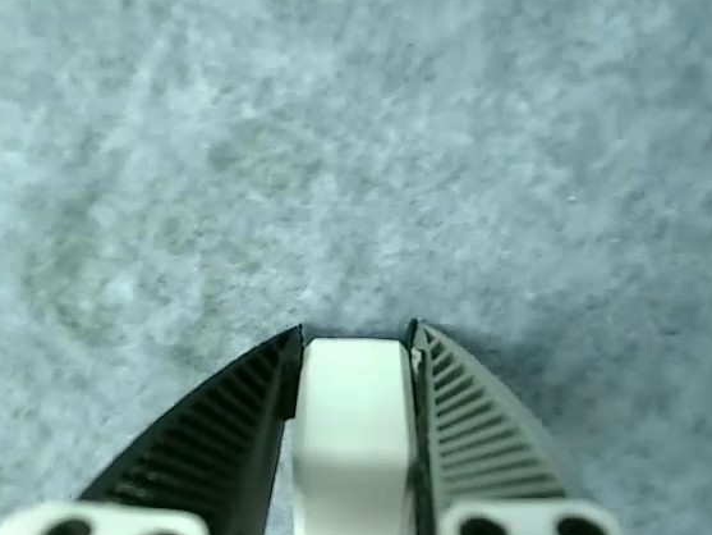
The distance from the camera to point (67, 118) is eleven centimetres.
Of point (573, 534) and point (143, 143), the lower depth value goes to point (573, 534).
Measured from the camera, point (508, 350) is twelve centimetres away.
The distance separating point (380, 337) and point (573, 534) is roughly six centimetres.
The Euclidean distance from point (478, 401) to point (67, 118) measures nine centimetres.
